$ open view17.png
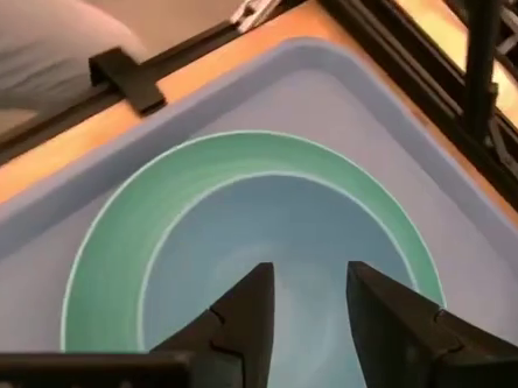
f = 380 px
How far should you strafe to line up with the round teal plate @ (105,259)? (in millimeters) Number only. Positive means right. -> -107
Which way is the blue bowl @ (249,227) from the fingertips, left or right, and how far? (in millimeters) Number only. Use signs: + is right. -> -24
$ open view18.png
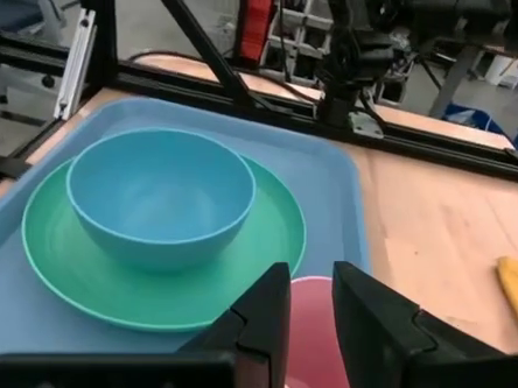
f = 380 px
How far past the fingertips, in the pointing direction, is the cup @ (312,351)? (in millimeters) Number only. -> 117
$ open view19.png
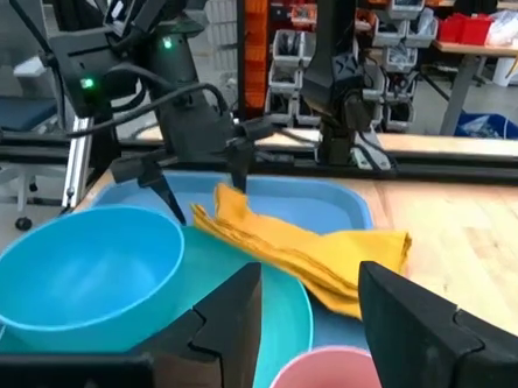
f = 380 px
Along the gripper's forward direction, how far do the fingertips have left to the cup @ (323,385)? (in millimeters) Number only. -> 73
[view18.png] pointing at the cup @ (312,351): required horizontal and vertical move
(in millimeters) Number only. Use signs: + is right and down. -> 17, 129
